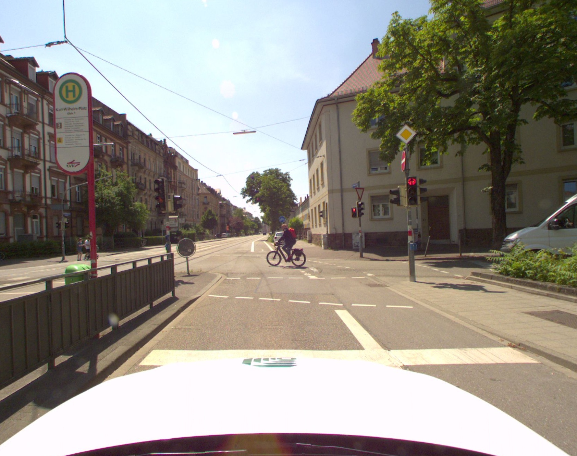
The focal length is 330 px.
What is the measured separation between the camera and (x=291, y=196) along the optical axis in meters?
63.0

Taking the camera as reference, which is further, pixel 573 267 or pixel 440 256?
pixel 440 256

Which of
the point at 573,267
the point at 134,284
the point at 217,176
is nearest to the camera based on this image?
the point at 134,284

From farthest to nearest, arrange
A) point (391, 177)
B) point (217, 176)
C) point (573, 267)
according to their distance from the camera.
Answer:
point (217, 176) → point (391, 177) → point (573, 267)

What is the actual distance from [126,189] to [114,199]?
329 cm

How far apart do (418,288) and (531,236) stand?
4.16 m

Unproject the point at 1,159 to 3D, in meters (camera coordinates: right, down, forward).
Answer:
(-23.71, -5.55, 25.73)

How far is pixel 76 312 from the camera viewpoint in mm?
3807

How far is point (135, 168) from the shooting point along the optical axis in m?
50.4

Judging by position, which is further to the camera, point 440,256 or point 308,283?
point 440,256

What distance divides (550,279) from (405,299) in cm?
330

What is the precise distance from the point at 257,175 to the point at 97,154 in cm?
5931

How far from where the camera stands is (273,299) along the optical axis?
7463mm

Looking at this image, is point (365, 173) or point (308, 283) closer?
point (308, 283)

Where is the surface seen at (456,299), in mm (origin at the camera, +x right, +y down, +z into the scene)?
(3546, 1506, 7365)

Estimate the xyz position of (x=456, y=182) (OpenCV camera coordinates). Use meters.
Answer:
(9.92, -2.69, 20.79)

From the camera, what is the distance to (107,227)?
115 feet

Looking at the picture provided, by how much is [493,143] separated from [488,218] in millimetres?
5218

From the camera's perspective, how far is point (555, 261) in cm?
814

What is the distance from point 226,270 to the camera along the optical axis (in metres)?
13.1

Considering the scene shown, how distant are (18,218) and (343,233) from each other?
27.8 m

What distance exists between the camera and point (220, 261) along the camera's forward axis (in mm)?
17599

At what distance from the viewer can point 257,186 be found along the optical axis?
60.0m
